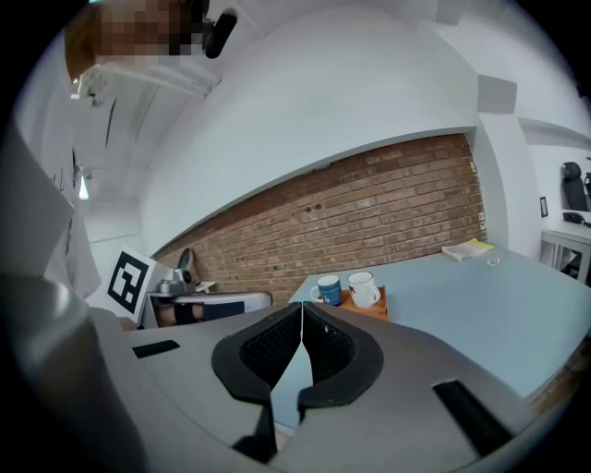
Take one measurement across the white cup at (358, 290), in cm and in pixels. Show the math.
Physical span ≈ 7.1 cm
Edge pixels: (350, 294), (374, 285)
Apparent span = √((374 - 350)² + (294 - 285)²) = 26 px
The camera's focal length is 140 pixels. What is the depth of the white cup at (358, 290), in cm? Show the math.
Depth = focal length · physical span / apparent span = 140 · 7.1 / 26 = 38.2 cm
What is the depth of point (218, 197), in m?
1.005
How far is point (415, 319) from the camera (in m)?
0.317
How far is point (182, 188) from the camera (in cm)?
123.9
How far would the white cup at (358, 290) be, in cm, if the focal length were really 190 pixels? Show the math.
Depth = focal length · physical span / apparent span = 190 · 7.1 / 26 = 51.9 cm
